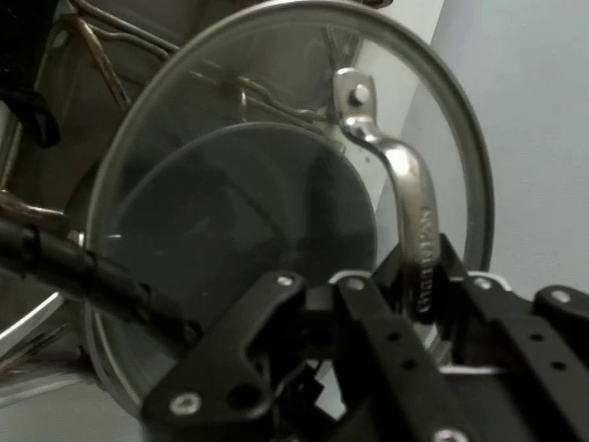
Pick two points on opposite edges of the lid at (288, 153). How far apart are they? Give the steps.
True span: about 13.4 cm
Edges: (92, 194), (473, 115)
Span in the image = sqrt((473 - 92)^2 + (194 - 115)^2) = 389 px
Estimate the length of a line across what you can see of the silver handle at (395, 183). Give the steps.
True span: about 6.8 cm
Edges: (356, 71), (432, 284)
Span in the image = sqrt((432 - 356)^2 + (284 - 71)^2) = 226 px
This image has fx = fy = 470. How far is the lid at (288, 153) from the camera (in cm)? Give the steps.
Depth = focal length * true span / span in the image = 470 * 13.4 / 389 = 16.2 cm
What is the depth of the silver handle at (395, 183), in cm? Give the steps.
Depth = focal length * true span / span in the image = 470 * 6.8 / 226 = 14.1 cm
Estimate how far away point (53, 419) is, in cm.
30.4
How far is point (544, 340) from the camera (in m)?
0.096
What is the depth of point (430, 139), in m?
0.440
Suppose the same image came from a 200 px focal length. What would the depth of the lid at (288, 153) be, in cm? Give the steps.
Depth = focal length * true span / span in the image = 200 * 13.4 / 389 = 6.9 cm
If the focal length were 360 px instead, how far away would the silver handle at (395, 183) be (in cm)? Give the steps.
Depth = focal length * true span / span in the image = 360 * 6.8 / 226 = 10.8 cm
